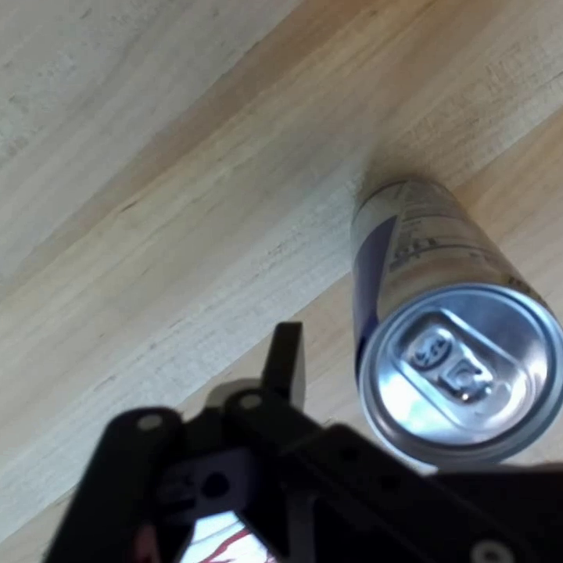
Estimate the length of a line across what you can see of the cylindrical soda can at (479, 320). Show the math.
Real size ≈ 5.1 cm
Endpoints: (354, 326), (554, 318)
Size in pixels = √((554 − 354)² + (326 − 318)²) = 200 px
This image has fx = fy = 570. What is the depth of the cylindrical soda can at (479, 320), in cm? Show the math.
Distance = focal length × real size / size in pixels = 570 × 5.1 / 200 = 14.5 cm
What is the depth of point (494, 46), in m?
0.238
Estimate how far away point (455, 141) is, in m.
0.251
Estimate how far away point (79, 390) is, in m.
0.292
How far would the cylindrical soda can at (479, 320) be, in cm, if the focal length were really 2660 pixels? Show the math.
Distance = focal length × real size / size in pixels = 2660 × 5.1 / 200 = 67.8 cm
